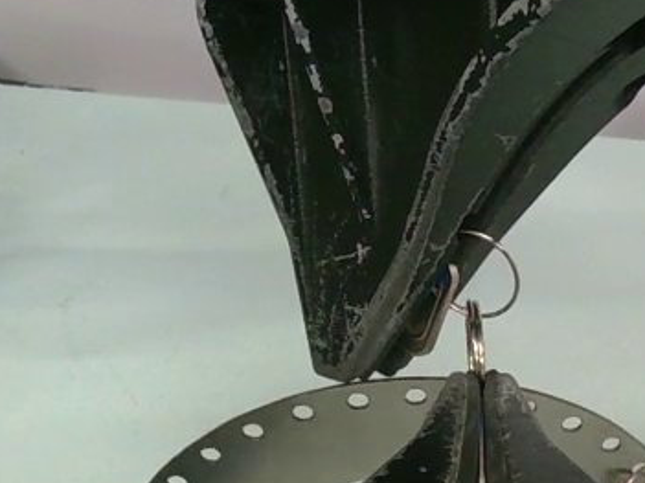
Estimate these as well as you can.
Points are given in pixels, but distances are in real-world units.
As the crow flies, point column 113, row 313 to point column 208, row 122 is 23.5 centimetres.
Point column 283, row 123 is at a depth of 14.9 centimetres.
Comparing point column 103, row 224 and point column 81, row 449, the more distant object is point column 103, row 224.
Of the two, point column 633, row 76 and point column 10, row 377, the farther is point column 10, row 377.
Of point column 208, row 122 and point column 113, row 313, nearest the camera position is point column 113, row 313.
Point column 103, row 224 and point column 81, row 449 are 18.3 centimetres apart.
